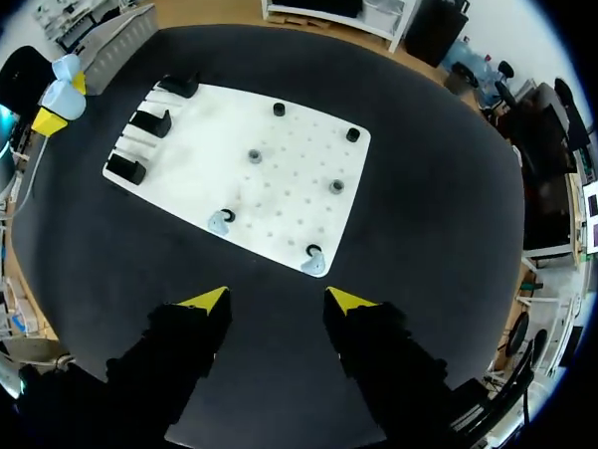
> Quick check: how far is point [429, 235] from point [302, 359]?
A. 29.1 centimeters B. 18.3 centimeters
B.
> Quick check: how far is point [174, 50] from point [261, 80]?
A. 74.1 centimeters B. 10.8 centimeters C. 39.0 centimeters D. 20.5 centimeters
D.
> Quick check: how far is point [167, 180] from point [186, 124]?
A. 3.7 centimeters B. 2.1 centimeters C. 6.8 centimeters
C.
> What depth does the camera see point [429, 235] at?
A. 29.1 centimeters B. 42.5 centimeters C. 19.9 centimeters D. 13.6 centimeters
C.
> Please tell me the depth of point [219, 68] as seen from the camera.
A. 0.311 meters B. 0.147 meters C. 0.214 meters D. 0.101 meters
C.
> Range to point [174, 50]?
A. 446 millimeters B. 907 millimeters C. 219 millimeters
C.
